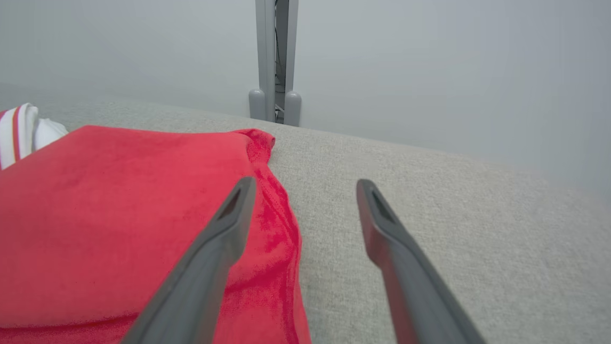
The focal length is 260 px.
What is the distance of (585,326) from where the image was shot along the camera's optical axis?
0.14 meters

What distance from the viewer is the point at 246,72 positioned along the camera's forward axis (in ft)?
1.91

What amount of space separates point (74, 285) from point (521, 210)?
326mm

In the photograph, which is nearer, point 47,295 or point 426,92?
point 47,295

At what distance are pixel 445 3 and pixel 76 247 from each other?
58.0 centimetres

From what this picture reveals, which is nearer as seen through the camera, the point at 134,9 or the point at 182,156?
the point at 182,156

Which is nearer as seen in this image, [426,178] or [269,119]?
[426,178]

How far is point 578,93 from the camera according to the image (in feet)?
1.59

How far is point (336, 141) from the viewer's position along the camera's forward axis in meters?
0.29

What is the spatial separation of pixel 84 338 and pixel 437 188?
26.6 cm

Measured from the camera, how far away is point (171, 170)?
0.579 feet

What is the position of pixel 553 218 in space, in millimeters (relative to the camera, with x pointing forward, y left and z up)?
(219, -226, -42)

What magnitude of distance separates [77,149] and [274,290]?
14.9 centimetres

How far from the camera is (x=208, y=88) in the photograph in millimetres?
615

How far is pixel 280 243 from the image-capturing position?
151mm

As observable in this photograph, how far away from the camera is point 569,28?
0.43 meters

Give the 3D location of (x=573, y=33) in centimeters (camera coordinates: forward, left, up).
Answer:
(43.1, -46.7, 24.2)
